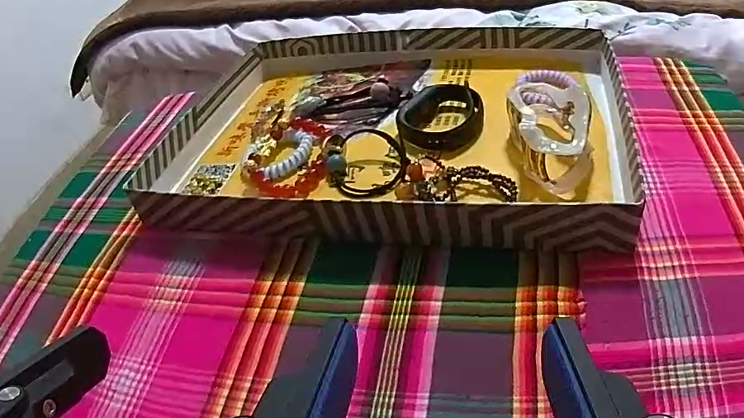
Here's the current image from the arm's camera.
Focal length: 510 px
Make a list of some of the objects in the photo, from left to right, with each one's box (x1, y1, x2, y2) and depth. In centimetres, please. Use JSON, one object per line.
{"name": "striped cardboard box", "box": [127, 27, 644, 251], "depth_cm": 24.6}
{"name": "white bracelet", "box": [245, 128, 317, 183], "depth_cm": 34.8}
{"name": "black bracelet", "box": [325, 128, 409, 199], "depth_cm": 32.6}
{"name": "black bracelet", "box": [396, 84, 484, 152], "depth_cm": 35.2}
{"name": "black bracelet", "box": [448, 165, 519, 203], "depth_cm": 30.0}

